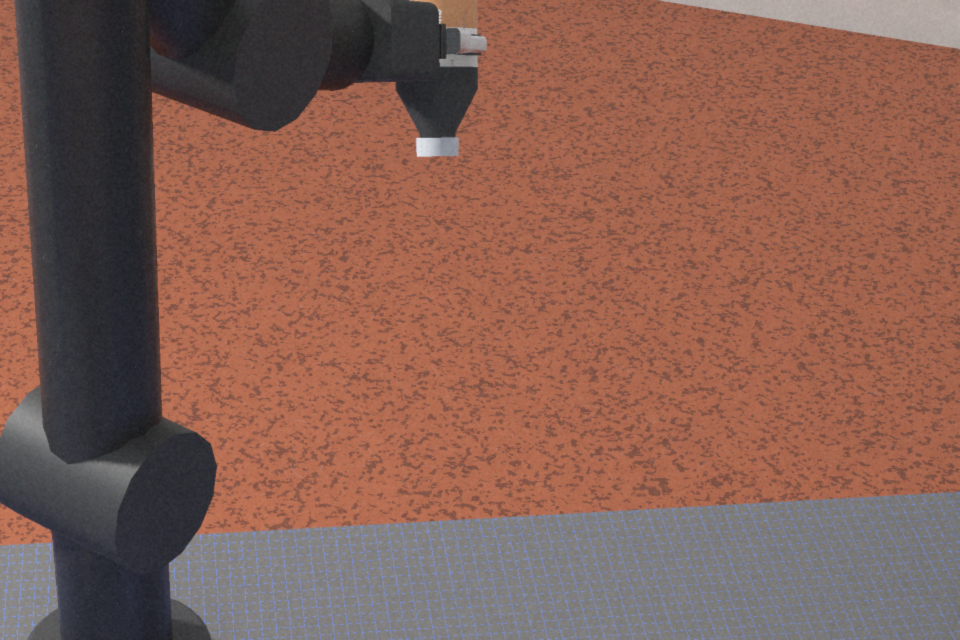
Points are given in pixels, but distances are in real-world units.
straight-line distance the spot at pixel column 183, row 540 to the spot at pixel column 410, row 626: 0.2 meters.
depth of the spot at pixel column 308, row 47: 1.3 meters.
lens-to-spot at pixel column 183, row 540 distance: 1.4 meters.
